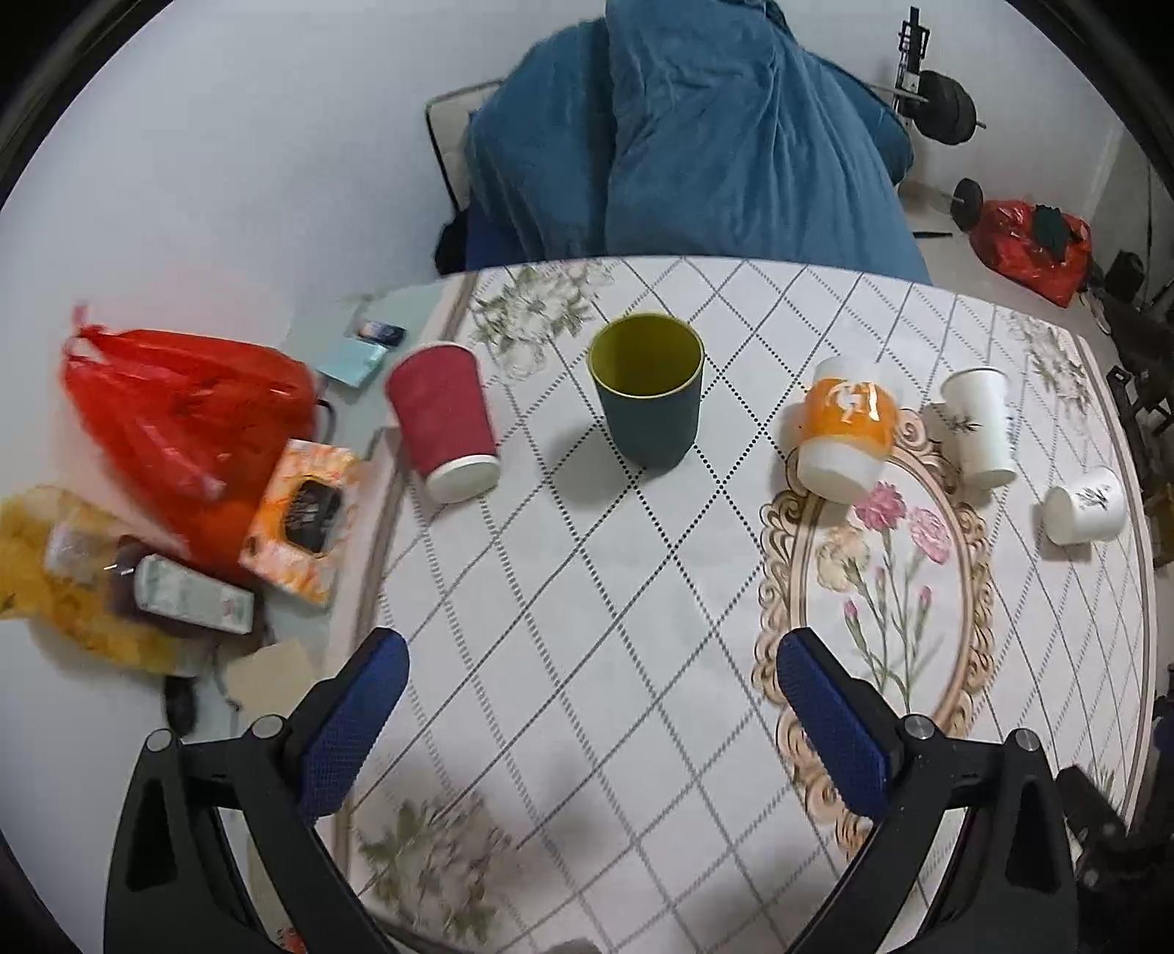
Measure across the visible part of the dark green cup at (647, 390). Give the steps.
Physical size ≈ 6.4 cm
Edge pixels: (596, 387), (701, 395)
Apparent size = √((701 − 596)² + (395 − 387)²) = 105 px
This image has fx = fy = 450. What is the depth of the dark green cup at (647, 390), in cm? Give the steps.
Distance from the camera = focal length × physical size / apparent size = 450 × 6.4 / 105 = 27.4 cm
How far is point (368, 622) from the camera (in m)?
0.336
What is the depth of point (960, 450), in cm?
27.9
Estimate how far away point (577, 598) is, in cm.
31.6
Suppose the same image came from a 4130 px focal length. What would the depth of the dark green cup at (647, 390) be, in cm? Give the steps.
Distance from the camera = focal length × physical size / apparent size = 4130 × 6.4 / 105 = 251.7 cm
